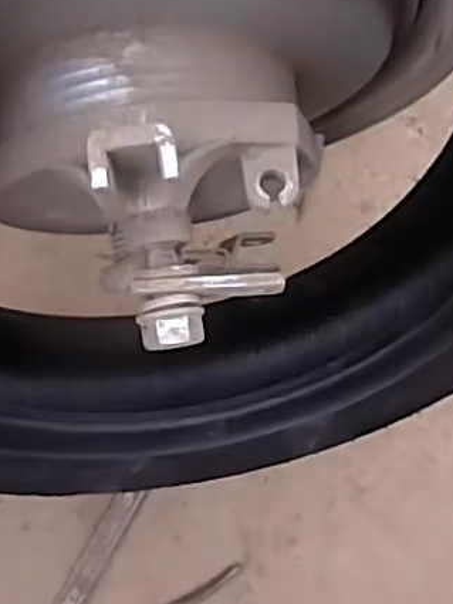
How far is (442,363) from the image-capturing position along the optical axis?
1.220 ft

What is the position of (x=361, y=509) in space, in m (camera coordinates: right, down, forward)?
(0.088, 0.135, 0.533)

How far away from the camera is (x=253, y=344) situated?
1.493ft

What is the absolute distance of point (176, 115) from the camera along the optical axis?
271 millimetres

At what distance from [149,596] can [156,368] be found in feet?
0.577

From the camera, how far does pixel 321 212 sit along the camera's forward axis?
0.561 metres

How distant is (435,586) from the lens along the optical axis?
52.4 centimetres

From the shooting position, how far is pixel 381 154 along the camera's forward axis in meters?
0.557

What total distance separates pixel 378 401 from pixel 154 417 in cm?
10.4

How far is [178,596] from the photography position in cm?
53.8

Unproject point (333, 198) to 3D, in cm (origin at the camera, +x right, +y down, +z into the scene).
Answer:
(7.2, -7.0, 56.1)

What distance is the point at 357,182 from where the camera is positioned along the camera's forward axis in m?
0.559

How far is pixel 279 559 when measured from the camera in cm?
53.0

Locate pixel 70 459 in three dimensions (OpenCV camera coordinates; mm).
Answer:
(-70, 72, 375)

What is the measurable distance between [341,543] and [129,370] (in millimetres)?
189
